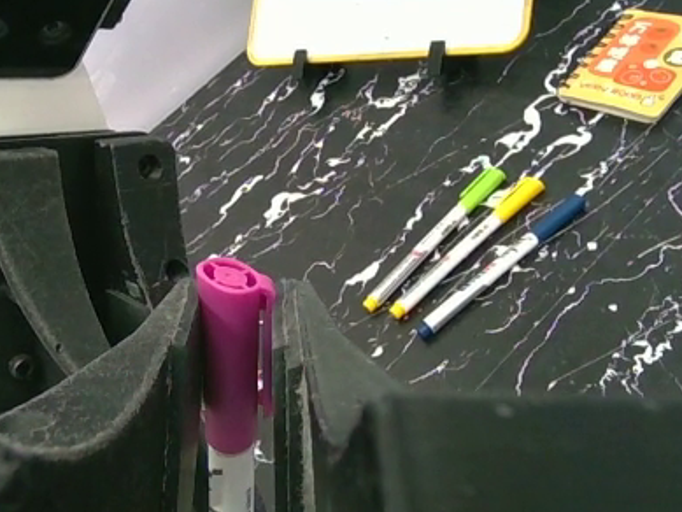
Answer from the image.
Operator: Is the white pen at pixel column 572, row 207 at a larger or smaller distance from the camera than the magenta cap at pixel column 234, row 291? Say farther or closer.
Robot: farther
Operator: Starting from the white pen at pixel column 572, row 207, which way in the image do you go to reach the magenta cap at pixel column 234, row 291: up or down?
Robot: down
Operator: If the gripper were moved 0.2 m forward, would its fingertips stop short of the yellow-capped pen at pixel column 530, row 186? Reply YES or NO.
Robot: YES
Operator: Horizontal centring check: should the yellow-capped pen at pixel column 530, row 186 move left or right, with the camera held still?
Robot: left
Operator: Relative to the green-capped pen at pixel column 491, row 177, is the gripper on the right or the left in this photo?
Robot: left
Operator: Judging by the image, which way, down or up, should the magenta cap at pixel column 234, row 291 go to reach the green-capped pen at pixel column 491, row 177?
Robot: up
